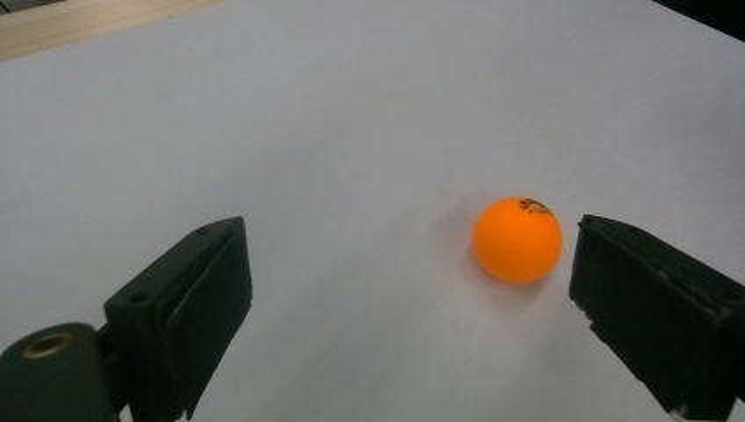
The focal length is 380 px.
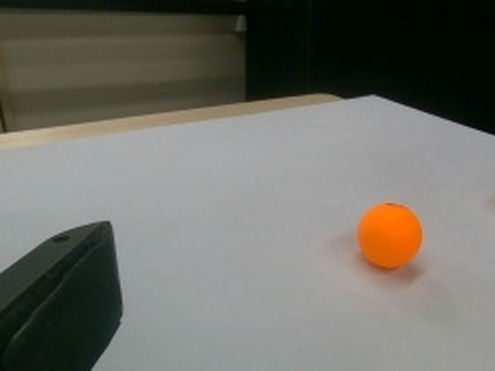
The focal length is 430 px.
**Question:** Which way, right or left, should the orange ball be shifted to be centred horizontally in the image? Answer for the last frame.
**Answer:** left

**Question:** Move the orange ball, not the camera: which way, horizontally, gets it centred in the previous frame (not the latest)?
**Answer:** left

